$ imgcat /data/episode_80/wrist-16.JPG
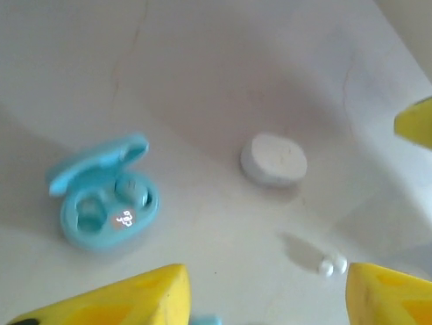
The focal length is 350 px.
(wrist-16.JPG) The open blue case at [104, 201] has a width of 5.4 cm.
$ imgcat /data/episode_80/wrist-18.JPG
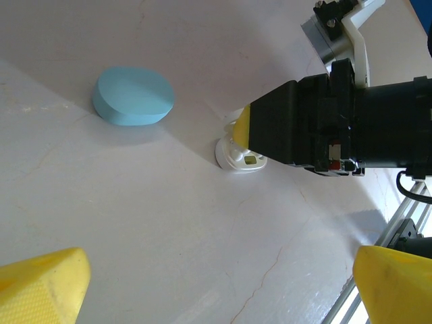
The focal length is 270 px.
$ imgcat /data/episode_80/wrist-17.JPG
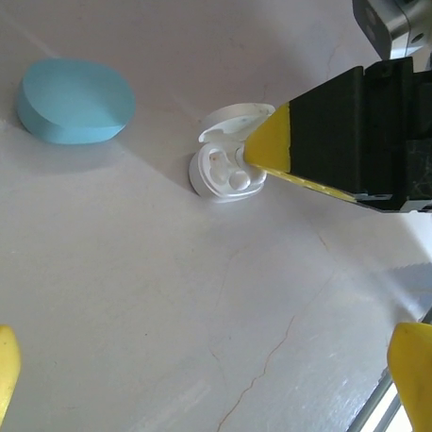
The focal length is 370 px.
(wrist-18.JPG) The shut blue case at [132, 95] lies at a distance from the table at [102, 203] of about 7.8 cm.
